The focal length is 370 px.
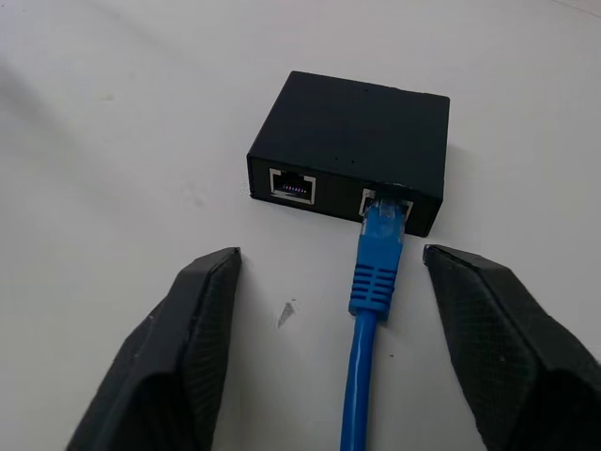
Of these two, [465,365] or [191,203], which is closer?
[465,365]

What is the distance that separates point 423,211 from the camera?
0.342 ft

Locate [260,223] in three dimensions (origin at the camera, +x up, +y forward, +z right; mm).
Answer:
(1, 115, -11)

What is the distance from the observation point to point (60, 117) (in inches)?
5.56

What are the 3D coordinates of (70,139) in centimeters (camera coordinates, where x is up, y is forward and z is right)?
(3.2, 13.4, -8.2)

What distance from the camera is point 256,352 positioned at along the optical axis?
0.093 meters

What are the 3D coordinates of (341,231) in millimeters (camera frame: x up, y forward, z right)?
(-2, 114, 14)

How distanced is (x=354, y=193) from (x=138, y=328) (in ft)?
0.219

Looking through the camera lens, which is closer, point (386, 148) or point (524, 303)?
point (524, 303)

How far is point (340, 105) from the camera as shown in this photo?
11.9 centimetres

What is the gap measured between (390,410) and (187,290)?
5.4 cm

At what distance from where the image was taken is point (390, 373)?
0.090m

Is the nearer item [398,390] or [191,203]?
[398,390]

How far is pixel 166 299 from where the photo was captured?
7.0 cm

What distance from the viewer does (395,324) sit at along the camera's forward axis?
9.7 cm

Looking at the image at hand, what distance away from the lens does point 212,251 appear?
0.357 feet

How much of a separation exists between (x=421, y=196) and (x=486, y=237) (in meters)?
0.030

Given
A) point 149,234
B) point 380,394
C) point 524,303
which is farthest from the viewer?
point 149,234

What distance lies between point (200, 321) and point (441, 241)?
0.077 meters

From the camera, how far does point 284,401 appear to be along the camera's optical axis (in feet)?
0.284

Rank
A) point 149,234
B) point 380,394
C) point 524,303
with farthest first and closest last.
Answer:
1. point 149,234
2. point 380,394
3. point 524,303

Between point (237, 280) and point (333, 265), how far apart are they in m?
0.028

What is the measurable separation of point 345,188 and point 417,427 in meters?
0.062
